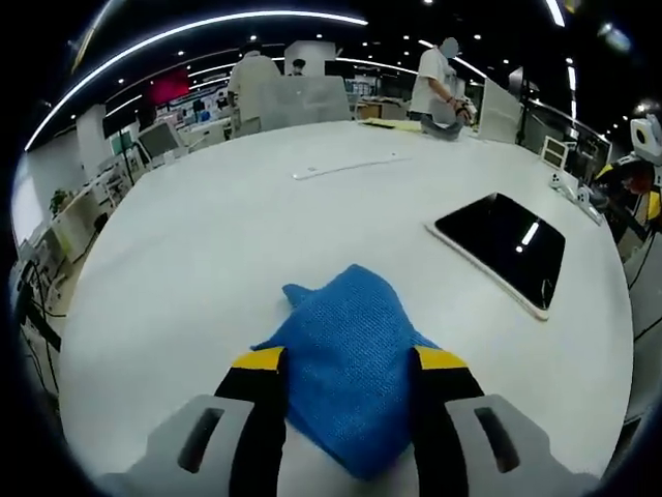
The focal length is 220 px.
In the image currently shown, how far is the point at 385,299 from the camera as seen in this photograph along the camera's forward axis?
12.1 centimetres

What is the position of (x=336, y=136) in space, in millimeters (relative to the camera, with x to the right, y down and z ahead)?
(-23, -367, 616)

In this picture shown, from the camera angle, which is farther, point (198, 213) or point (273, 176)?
point (273, 176)

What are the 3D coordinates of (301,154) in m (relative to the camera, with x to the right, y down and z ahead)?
(-0.096, -0.222, 0.452)

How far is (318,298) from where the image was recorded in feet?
0.413

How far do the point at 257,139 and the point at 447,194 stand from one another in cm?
66.9

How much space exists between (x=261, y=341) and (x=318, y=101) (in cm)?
106.5

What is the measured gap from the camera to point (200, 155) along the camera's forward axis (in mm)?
580

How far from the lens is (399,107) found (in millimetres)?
3851

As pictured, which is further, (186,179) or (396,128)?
(396,128)

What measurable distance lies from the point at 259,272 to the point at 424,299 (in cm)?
14.4

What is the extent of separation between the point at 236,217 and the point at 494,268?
0.306 m

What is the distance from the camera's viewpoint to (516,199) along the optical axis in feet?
1.059

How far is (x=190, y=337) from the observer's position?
0.133 meters

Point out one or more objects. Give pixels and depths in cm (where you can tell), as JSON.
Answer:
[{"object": "thin white strip", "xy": [348, 166], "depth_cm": 38.4}, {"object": "white table", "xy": [207, 249], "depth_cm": 21.2}, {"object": "blue cleaning cloth", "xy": [348, 352], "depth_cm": 10.0}, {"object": "mirror", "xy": [502, 249]}]

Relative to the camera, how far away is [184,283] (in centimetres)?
17.4

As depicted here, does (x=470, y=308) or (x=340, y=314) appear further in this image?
(x=470, y=308)

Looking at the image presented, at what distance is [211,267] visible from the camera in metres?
0.191
